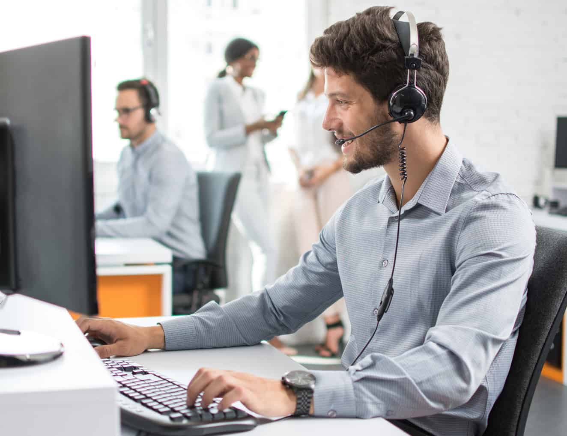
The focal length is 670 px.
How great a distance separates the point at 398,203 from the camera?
4.18 ft

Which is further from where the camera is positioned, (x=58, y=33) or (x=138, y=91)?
(x=58, y=33)

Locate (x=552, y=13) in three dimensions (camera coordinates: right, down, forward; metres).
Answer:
(1.72, -1.31, 4.27)

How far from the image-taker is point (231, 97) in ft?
11.7

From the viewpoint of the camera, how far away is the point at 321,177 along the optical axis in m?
3.58

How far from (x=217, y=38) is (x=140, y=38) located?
43 cm

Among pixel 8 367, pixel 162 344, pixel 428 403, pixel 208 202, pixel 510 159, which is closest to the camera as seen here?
pixel 8 367

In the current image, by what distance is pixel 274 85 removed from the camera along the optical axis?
3.90 m

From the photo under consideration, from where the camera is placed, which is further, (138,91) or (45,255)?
(138,91)

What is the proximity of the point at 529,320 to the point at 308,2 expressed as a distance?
3.12 meters

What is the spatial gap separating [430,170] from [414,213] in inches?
3.8

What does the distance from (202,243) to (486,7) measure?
8.18 ft

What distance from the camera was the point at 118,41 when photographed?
3.65 metres

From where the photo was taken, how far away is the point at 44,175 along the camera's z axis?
0.81 m

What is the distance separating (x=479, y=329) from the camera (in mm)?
958

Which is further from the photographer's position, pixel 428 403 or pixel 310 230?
pixel 310 230

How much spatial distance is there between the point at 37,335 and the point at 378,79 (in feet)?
2.41

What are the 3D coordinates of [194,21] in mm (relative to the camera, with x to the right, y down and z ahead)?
(-499, -1106, 3742)

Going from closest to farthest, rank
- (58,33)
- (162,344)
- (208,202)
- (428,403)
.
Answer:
(428,403) < (162,344) < (208,202) < (58,33)

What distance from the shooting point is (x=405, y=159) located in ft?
4.06

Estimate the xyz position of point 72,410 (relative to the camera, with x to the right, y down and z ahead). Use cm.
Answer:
(-22, 20, 68)

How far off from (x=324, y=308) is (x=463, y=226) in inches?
15.3

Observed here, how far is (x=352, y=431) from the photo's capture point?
2.79ft
